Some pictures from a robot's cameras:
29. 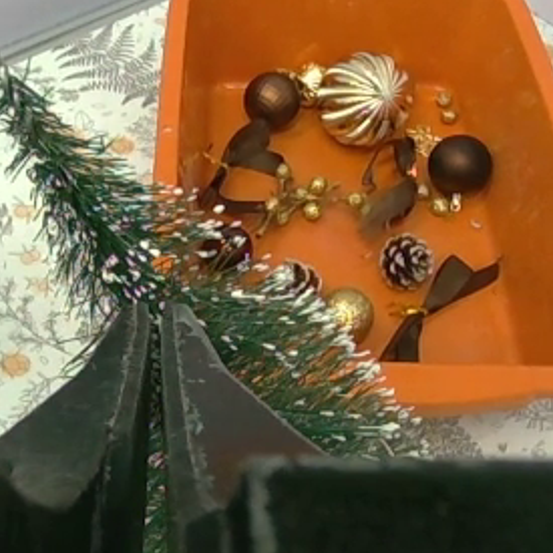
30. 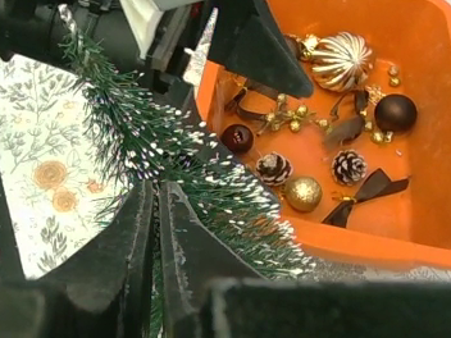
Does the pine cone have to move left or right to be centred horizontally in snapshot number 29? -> Left.
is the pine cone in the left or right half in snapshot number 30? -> Right.
